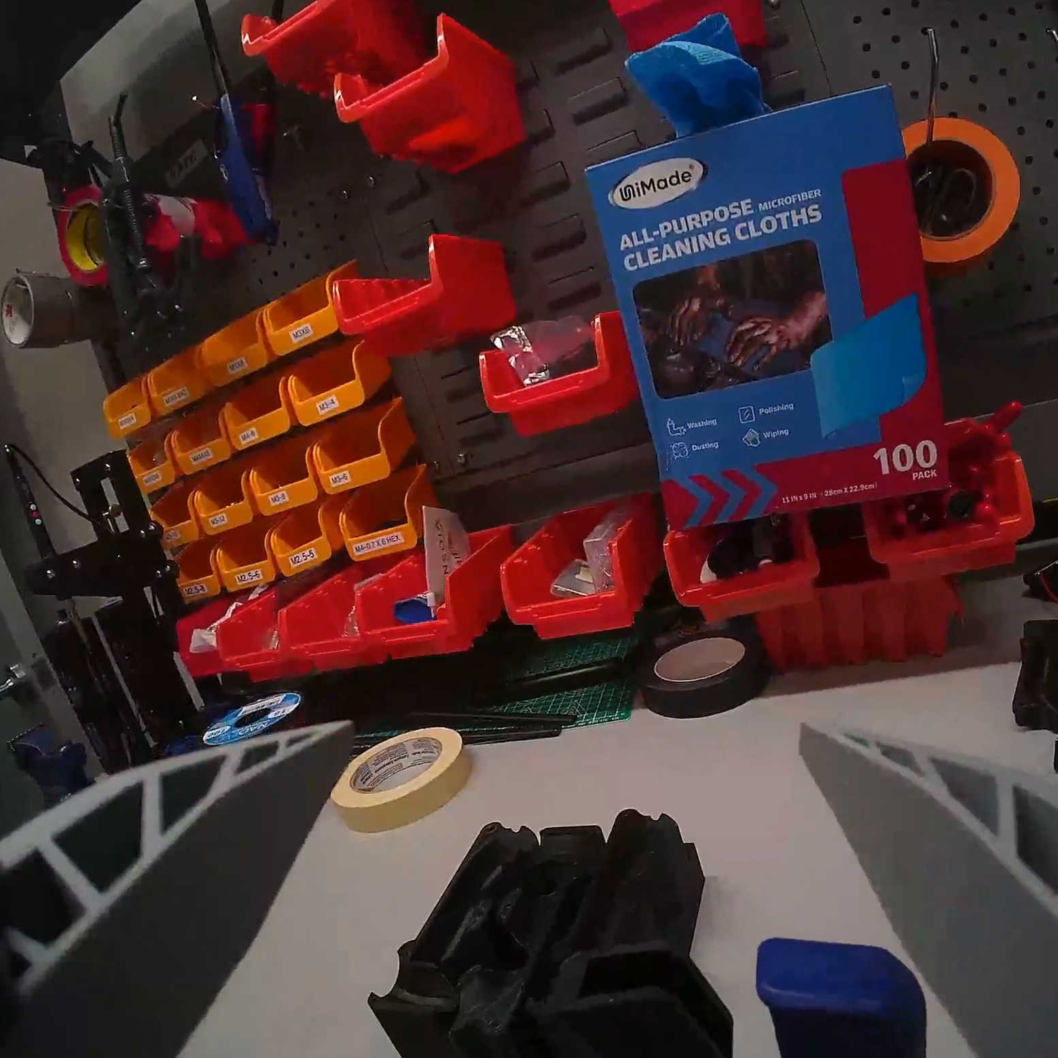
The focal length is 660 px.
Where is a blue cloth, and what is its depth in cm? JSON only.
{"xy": [692, 75], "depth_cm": 35.5}
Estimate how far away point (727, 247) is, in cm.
37.6
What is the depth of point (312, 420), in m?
0.669
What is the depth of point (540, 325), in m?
0.541
